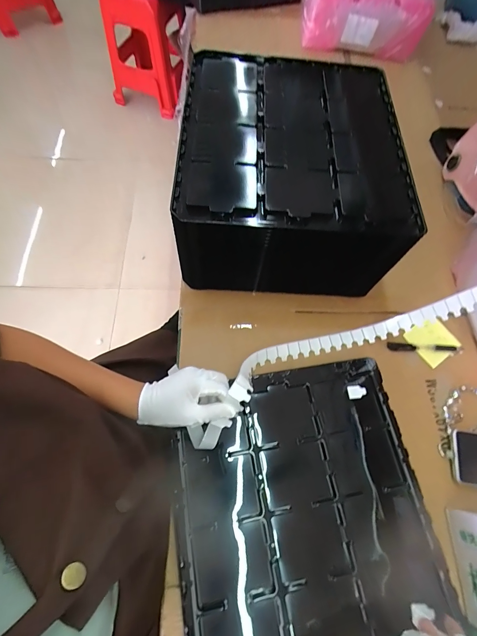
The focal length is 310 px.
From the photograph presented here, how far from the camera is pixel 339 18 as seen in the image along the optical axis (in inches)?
30.89

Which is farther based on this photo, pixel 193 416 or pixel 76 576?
pixel 193 416

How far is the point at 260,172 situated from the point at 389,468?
18.58 inches

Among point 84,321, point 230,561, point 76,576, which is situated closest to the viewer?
point 76,576

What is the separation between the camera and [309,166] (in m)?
0.452

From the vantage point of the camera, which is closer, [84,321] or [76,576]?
[76,576]

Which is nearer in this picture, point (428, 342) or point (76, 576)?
point (76, 576)

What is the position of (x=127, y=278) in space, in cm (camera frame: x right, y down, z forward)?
(-52.7, -18.6, 145.8)

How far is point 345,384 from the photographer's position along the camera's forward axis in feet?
1.622

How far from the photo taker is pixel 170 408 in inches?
16.02

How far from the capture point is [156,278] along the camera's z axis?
1433 millimetres

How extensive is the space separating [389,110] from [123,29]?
57.53 inches

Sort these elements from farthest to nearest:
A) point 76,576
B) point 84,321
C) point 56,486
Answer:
point 84,321 > point 56,486 > point 76,576

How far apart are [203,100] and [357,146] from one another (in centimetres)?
29.0

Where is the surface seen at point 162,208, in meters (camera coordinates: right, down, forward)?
(-0.375, -0.539, 1.509)

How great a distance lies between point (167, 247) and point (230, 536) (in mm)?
1293

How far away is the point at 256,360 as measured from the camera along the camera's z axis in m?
0.515

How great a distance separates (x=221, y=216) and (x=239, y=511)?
1.316 feet

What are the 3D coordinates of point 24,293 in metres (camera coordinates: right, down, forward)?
(-0.950, -0.109, 1.365)

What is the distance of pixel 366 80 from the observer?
0.554 m

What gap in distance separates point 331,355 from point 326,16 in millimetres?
862

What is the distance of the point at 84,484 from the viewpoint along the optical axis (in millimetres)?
274

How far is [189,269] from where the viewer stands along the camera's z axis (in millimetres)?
528
